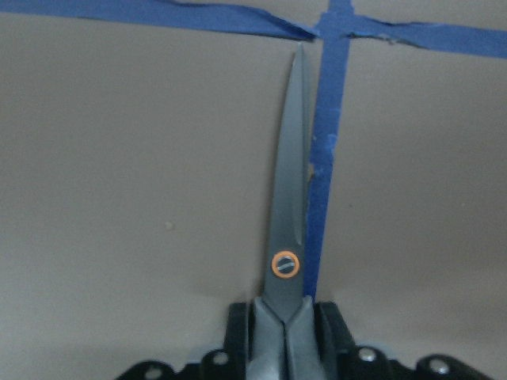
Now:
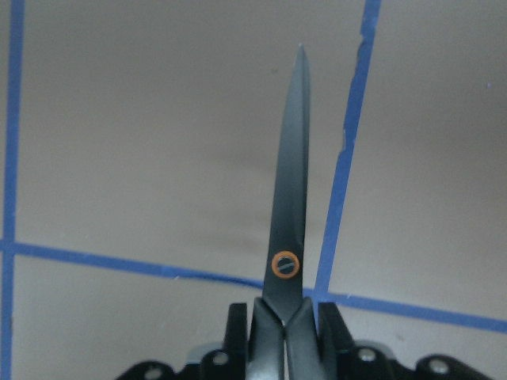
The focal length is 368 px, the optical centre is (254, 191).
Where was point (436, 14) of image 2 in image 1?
[428, 128]
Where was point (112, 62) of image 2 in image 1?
out of view
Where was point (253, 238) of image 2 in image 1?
out of view
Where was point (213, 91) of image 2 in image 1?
[64, 265]
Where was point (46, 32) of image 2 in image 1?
out of view
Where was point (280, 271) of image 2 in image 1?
moved
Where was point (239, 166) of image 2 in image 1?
out of view
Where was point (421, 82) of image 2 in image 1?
[409, 235]
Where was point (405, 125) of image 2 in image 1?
[387, 301]
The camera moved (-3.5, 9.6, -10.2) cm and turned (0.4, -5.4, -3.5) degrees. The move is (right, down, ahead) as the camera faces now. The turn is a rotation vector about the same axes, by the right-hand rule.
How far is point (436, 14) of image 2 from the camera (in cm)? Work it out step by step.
In image 1: (428, 128)
Lens distortion: small
Corrected for the turn = (428, 128) rotated by (-0.4, 5.4, 3.5) degrees = (476, 140)
Disparity in y = 140 - 14 = 126 px
Pixels from centre = 140 - 191 = -51 px
Depth = (focal length * move down - pixels from centre * move ahead) / disparity = (368 * 9.6 - (-51) * (-10.2)) / 126 = (3532.8 - 520.2) / 126 = 3012.6 / 126 = 23.9 cm
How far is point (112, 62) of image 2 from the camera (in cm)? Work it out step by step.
In image 1: out of view, so can't triangulate
Depth ~ 25.7 cm
